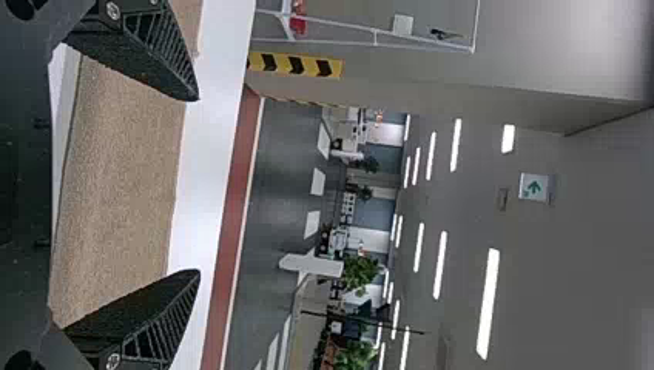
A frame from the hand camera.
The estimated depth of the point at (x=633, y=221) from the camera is 2.01 m.
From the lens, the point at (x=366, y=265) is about 9.02 m away.
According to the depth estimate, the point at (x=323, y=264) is 4.95 m from the camera.
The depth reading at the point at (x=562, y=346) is 2.49 m.
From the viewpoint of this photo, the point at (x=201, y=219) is 0.54 m away.
